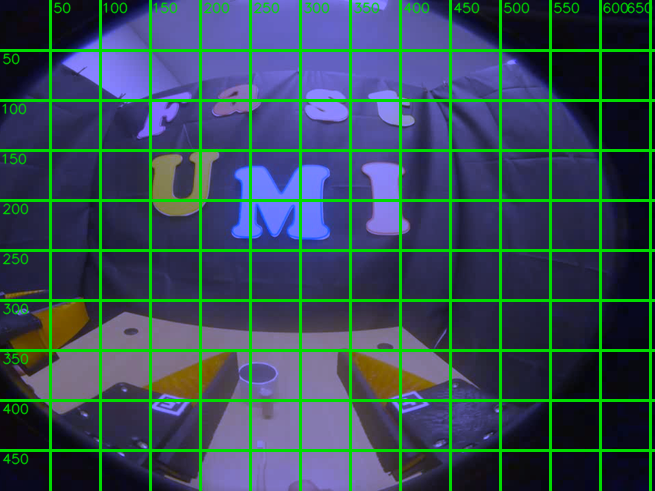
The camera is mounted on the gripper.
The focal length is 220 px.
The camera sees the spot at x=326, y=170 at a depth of 80.4 centimeters.
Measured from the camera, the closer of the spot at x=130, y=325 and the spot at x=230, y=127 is the spot at x=130, y=325.
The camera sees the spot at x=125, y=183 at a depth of 65.9 centimeters.
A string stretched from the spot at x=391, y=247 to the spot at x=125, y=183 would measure 123.5 centimeters.
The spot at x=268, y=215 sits 77.7 centimeters from the camera.
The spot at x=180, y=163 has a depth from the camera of 72.2 centimeters.
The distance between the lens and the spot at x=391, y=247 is 81.6 centimeters.
